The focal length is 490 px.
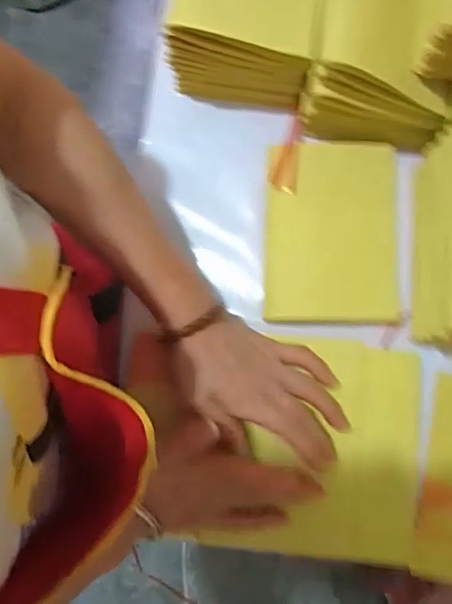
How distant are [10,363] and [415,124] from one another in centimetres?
35.2

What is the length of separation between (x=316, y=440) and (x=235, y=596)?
3.679ft

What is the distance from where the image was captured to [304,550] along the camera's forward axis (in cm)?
36.8

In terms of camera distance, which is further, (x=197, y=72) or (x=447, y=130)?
(x=197, y=72)

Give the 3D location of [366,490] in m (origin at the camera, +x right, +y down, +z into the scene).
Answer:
(0.107, 0.141, 0.369)

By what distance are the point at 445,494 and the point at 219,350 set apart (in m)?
0.220

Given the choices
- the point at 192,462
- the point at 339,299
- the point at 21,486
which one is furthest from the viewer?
the point at 339,299

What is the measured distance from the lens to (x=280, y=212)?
42.3 centimetres

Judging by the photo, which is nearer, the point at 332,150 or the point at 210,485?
the point at 210,485

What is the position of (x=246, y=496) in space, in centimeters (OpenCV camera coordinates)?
(1.7, 13.7, 35.7)

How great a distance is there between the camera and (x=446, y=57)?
324 mm

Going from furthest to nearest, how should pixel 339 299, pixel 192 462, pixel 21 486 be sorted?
pixel 339 299 > pixel 192 462 > pixel 21 486

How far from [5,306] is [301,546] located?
288 mm

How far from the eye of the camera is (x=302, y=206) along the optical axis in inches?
16.58

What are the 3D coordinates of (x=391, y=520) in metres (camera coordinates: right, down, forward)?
(0.124, 0.161, 0.361)

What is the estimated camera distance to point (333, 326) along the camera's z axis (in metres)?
0.415

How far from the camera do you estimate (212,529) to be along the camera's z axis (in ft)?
1.237

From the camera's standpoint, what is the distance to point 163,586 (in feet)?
4.309

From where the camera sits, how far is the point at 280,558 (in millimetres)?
1296

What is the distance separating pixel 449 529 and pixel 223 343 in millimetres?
239

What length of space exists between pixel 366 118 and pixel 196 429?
28.5cm

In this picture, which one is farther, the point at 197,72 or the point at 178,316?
the point at 197,72

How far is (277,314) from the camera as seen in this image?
16.33 inches
